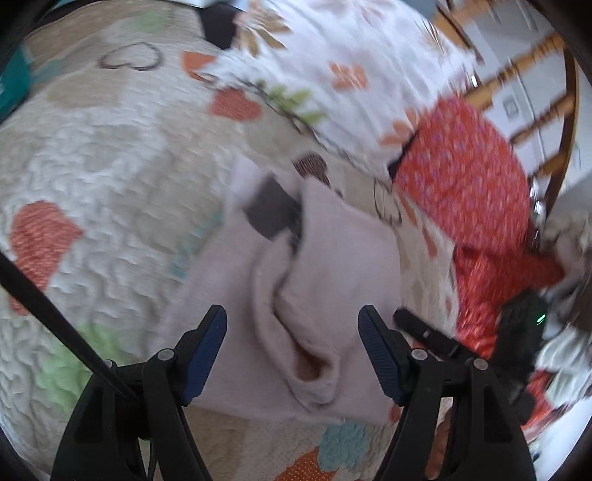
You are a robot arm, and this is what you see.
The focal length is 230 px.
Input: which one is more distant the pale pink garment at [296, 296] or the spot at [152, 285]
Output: the pale pink garment at [296, 296]
